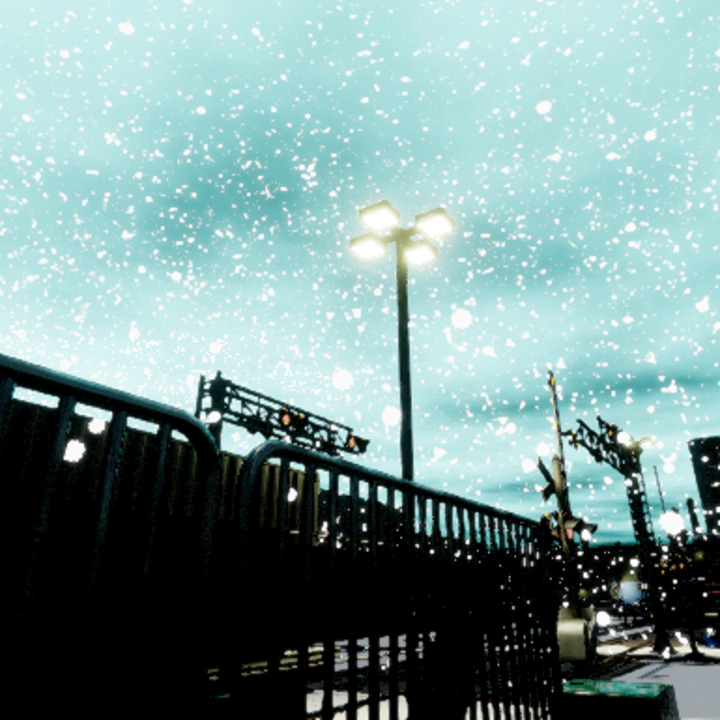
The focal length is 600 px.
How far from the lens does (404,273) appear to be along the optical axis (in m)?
13.2

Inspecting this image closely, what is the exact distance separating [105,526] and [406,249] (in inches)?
535

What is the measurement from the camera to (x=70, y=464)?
22.8 feet

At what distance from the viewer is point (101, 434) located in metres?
7.33

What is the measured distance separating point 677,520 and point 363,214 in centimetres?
1007

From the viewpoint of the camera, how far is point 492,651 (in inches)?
82.4

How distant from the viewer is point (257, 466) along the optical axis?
127 cm

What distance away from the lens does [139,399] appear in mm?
1061

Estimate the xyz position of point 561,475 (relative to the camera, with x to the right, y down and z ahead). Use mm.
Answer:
(4861, 2725, 14425)

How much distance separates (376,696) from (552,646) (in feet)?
4.75

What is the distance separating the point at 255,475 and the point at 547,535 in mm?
13148

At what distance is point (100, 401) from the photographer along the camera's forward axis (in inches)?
39.3

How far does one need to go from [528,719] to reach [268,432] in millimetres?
20721

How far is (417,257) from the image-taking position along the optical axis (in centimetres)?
1437

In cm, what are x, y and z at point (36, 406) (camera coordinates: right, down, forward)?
(-353, 48, 674)

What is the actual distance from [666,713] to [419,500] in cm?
801

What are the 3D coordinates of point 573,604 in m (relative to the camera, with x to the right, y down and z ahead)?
(4.58, 5.19, 13.08)

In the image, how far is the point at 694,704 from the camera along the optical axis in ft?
50.4
